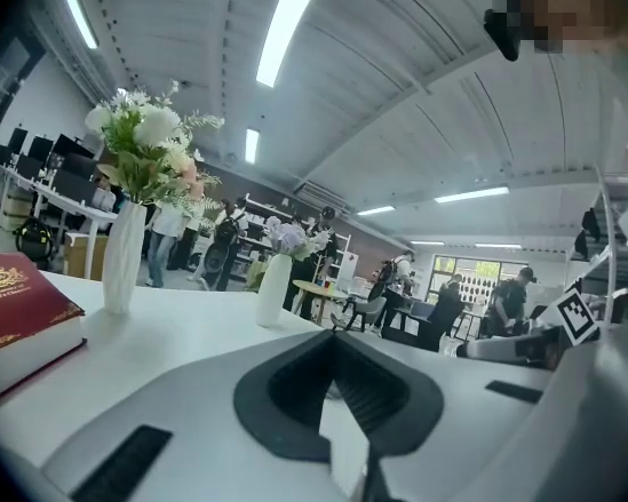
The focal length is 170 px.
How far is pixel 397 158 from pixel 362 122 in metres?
0.859

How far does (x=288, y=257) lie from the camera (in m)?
0.472

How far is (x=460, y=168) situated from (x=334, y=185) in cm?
271.2

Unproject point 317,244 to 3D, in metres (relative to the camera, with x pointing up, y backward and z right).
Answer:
(0.019, -0.483, 0.009)

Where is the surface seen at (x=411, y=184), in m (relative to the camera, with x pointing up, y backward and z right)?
(1.297, -2.913, 1.865)

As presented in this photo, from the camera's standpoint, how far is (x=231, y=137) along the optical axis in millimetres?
3063

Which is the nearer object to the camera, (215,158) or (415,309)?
(415,309)

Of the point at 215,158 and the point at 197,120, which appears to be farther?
the point at 215,158

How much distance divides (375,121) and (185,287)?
11.391 feet

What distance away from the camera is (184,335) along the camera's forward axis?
281 millimetres

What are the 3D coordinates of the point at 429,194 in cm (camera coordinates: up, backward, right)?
(115.8, -299.3, 234.6)

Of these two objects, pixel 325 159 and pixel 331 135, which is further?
pixel 325 159

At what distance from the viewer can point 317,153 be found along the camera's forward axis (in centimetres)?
300.2

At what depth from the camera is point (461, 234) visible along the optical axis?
4090mm

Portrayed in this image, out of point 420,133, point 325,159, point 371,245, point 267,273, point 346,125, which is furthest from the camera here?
point 371,245

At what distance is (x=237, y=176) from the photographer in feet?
13.344

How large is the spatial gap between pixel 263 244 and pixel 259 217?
2.075ft

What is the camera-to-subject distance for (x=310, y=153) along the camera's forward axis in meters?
3.065

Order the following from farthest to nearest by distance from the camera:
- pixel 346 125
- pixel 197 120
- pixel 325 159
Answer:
pixel 325 159 → pixel 346 125 → pixel 197 120

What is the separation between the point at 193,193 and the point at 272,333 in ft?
1.236

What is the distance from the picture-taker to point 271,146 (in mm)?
3148

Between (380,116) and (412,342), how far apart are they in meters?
2.473

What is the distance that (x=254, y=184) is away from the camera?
13.853 feet
